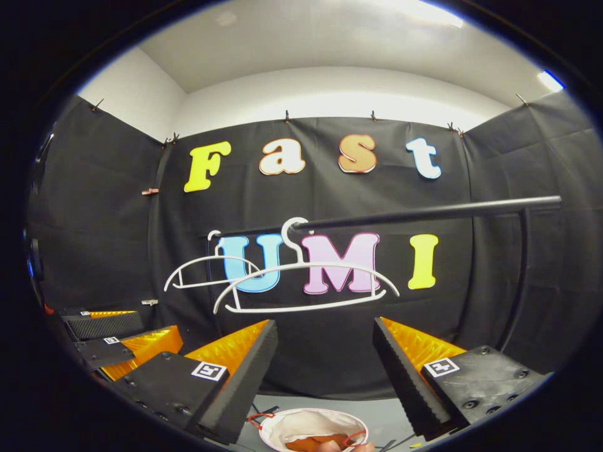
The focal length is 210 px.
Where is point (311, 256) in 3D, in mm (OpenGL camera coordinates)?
(45, -162, -929)

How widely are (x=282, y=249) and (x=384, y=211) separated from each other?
552 mm

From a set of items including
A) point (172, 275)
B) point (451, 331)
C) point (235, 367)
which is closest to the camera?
point (235, 367)

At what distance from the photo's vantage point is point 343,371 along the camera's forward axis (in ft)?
2.668

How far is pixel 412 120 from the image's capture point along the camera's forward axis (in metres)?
1.148

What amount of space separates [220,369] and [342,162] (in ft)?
3.588

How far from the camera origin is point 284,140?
107.5 cm

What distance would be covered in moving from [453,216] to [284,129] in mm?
1154

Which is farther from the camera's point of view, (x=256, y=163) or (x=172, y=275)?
(x=256, y=163)

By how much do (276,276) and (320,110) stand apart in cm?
125.0

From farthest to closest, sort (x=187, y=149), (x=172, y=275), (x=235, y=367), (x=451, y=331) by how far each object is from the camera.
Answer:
1. (x=187, y=149)
2. (x=451, y=331)
3. (x=172, y=275)
4. (x=235, y=367)

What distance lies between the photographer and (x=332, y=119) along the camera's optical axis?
109.5cm

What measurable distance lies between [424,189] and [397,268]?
1.711ft

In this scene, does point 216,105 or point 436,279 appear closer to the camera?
point 436,279

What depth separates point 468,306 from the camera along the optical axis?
0.762 meters

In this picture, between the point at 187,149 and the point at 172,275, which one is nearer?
the point at 172,275

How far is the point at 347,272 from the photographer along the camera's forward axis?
896 mm

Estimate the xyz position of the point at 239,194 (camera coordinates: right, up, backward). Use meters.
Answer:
(-0.331, 0.187, -1.021)

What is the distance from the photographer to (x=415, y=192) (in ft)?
3.115

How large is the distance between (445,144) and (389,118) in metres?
0.457

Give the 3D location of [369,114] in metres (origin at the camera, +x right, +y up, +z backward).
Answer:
(0.461, 0.913, -1.170)

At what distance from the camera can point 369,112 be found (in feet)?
3.859

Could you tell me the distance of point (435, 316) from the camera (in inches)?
31.50
